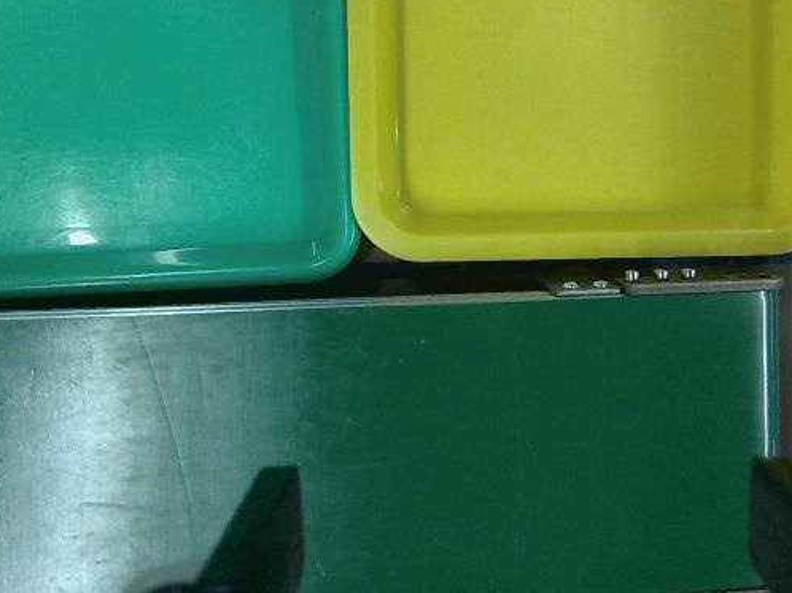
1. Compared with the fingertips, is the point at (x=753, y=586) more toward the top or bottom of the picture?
The point at (x=753, y=586) is nearer the bottom of the picture than the fingertips.
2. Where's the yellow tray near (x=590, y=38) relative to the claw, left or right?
Right, that's it.
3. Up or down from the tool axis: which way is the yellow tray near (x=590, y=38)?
Go up.
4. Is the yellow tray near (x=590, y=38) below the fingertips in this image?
No.
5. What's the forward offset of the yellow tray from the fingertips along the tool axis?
About 10.9 inches.
